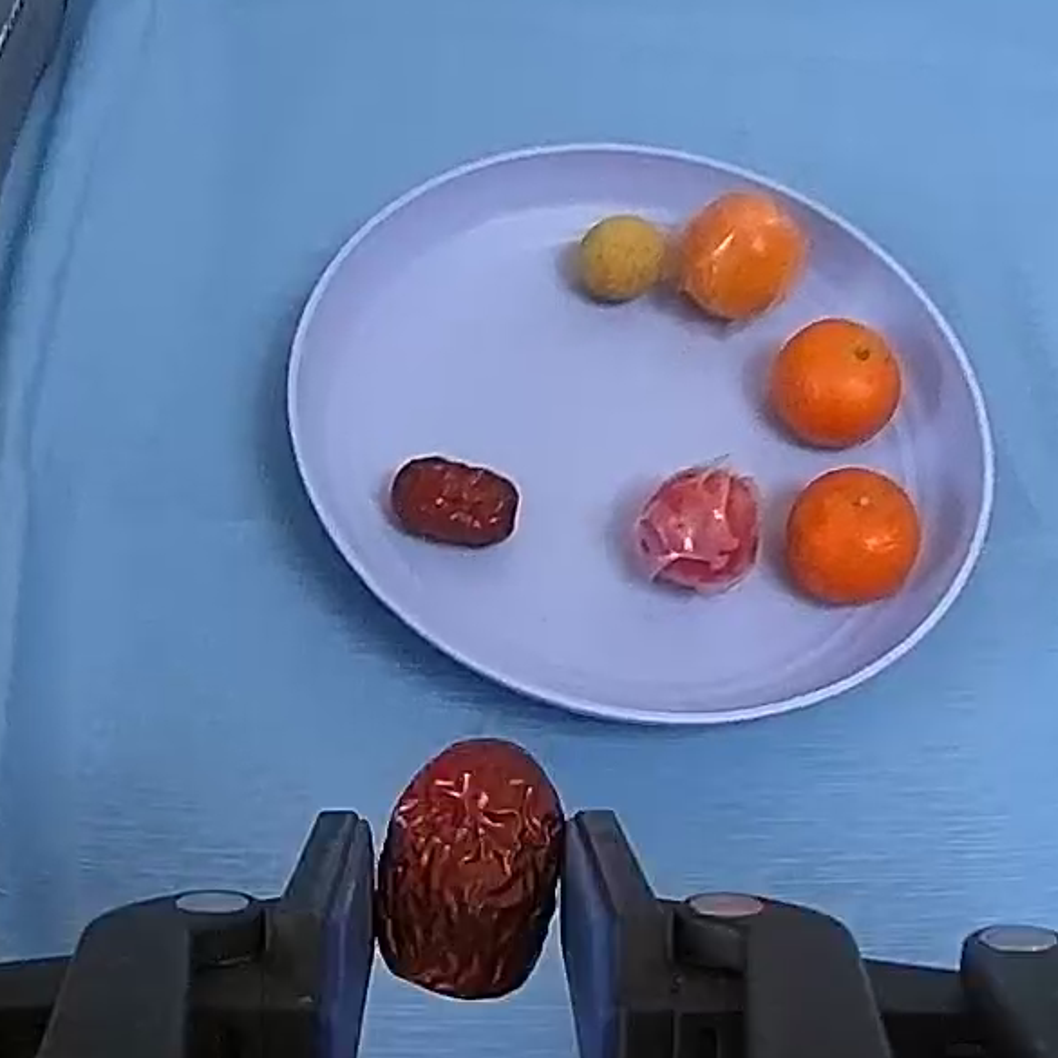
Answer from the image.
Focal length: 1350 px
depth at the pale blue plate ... 15.6 inches
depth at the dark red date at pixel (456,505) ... 13.9 inches
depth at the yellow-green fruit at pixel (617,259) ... 15.8 inches
